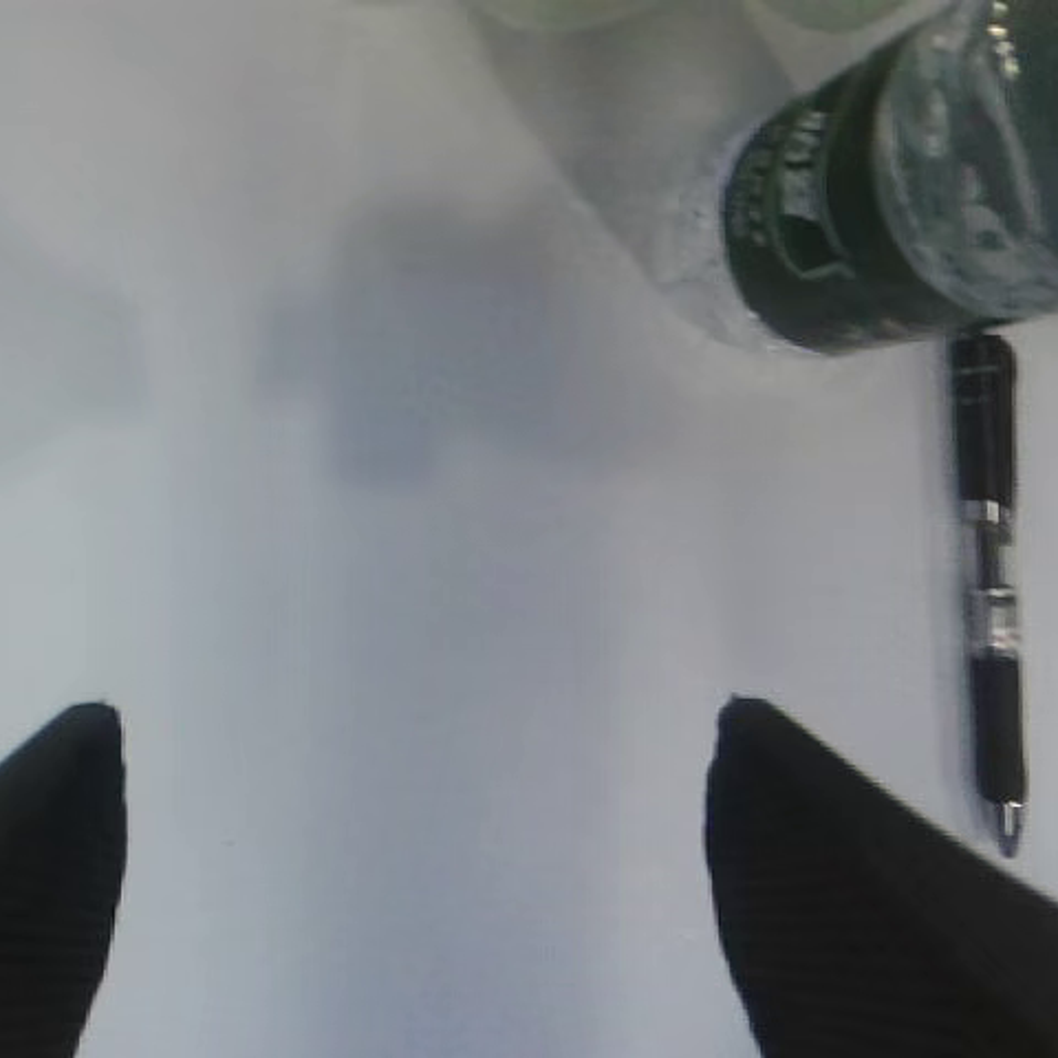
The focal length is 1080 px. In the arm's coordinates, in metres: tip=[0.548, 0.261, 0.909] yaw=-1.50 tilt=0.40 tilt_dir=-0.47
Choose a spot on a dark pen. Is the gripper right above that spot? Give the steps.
Dark pen: at (981, 358)
Spot straight below the gripper: (289, 613)
Offset right in the picture ≈ 0.176 m
Offset up in the picture ≈ 0.064 m
Picture right, in the arm's axes = (cos(yaw), sin(yaw)) = (cos(-1.50), sin(-1.50)) = (0.071, -0.997)
Picture up, in the arm's axes = (-sin(yaw), cos(yaw)) = (0.997, 0.071)
Move = offset right × picture right + offset up × picture up = 0.176 × (0.071, -0.997) + 0.064 × (0.997, 0.071) = (0.076, -0.171) m
New position = tip + move = (0.548, 0.261) + (0.076, -0.171) = (0.624, 0.090) m
Length of the move = √(0.076² + (-0.171)²) = 0.187 m
Lined up (within 0.02 m)? 0.187 ≥ 0.02, so no
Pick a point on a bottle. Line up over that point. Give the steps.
Bottle: at (918, 199)
Spot straight below the gripper: (289, 613)
Offset right in the picture ≈ 0.091 m
Offset up in the picture ≈ 0.079 m
Picture right, in the arm's axes = (cos(yaw), sin(yaw)) = (cos(-1.50), sin(-1.50)) = (0.071, -0.997)
Picture up, in the arm's axes = (-sin(yaw), cos(yaw)) = (0.997, 0.071)
Move = offset right × picture right + offset up × picture up = 0.091 × (0.071, -0.997) + 0.079 × (0.997, 0.071) = (0.085, -0.085) m
New position = tip + move = (0.548, 0.261) + (0.085, -0.085) = (0.633, 0.176) m
Length of the move = √(0.085² + (-0.085)²) = 0.120 m
Already lined up (within 0.02 m)? 0.120 ≥ 0.02, so no
